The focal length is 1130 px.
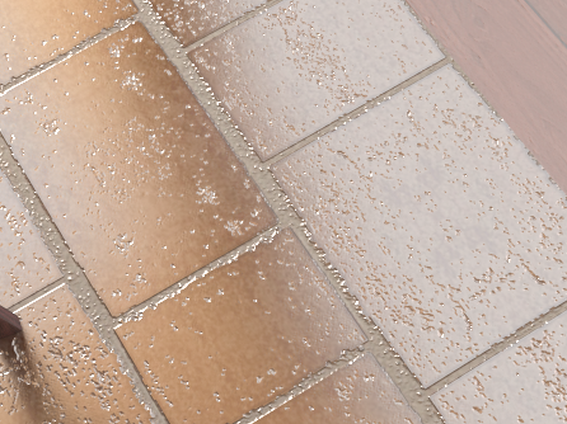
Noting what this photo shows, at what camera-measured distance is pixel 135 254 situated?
6.58ft

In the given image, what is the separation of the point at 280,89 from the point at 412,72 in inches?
9.9

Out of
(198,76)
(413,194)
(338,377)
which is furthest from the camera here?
(198,76)

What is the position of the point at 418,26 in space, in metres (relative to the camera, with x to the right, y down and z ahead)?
(0.26, -0.36, 2.18)

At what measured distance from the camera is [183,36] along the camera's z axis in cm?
221

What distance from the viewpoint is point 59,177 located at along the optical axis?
6.86ft

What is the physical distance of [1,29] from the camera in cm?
225

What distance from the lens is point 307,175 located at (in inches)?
80.8

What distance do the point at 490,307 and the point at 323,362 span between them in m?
0.30

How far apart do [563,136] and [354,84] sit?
40cm

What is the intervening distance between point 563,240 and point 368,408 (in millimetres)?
457

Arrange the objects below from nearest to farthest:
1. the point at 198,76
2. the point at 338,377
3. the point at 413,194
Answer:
the point at 338,377
the point at 413,194
the point at 198,76

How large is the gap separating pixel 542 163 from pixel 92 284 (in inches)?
32.8

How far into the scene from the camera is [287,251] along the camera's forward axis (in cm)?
199

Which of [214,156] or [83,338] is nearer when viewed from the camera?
[83,338]

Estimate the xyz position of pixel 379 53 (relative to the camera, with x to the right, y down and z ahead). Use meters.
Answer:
(0.18, -0.30, 2.16)

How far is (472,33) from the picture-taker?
216 cm

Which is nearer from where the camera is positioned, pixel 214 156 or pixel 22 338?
pixel 22 338

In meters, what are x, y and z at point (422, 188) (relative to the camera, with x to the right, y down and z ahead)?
(0.25, -0.04, 2.02)

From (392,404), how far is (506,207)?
1.37 feet

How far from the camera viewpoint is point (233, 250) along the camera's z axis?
2.00m

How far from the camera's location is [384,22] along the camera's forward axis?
2188mm

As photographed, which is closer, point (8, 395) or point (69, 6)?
point (8, 395)
